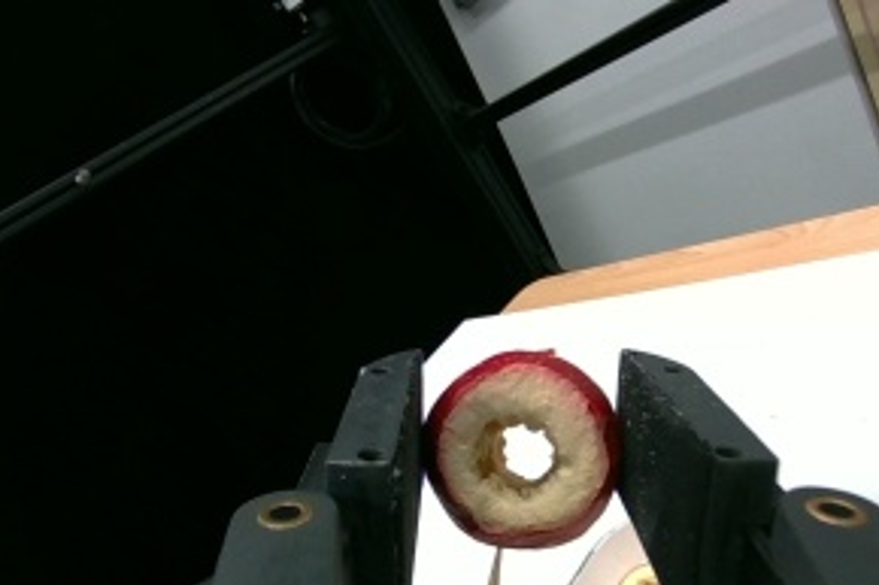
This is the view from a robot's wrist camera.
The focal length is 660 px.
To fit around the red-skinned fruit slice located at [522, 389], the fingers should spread 2.4 centimeters.
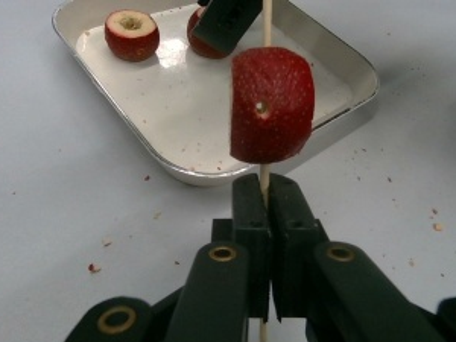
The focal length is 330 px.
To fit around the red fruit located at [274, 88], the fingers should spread 2.0 centimeters.
